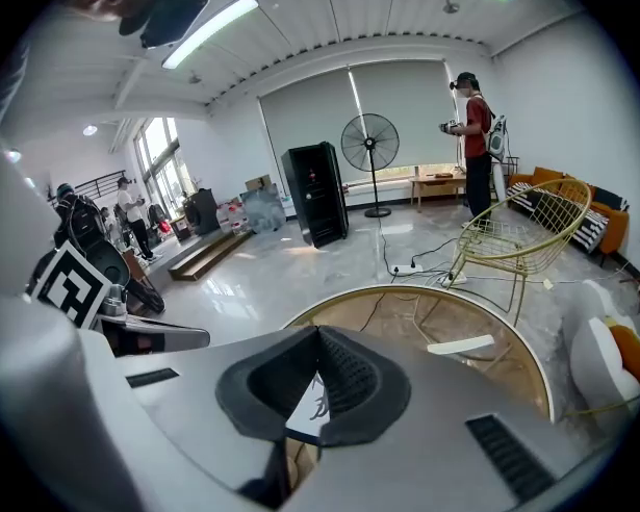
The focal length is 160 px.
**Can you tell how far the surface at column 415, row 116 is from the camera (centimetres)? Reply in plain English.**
The estimated depth of the surface at column 415, row 116 from the camera is 189.7 centimetres.

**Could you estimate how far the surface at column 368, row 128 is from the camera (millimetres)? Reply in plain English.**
The range from the camera to the surface at column 368, row 128 is 1748 millimetres.

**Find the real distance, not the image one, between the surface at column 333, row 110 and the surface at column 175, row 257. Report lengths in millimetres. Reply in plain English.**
The direct distance between the surface at column 333, row 110 and the surface at column 175, row 257 works out to 3606 millimetres.

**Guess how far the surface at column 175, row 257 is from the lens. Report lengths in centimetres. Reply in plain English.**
The range from the camera to the surface at column 175, row 257 is 196.3 centimetres.

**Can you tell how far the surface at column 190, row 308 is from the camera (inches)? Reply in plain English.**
The estimated depth of the surface at column 190, row 308 from the camera is 49.6 inches.

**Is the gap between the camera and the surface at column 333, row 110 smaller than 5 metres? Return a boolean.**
true

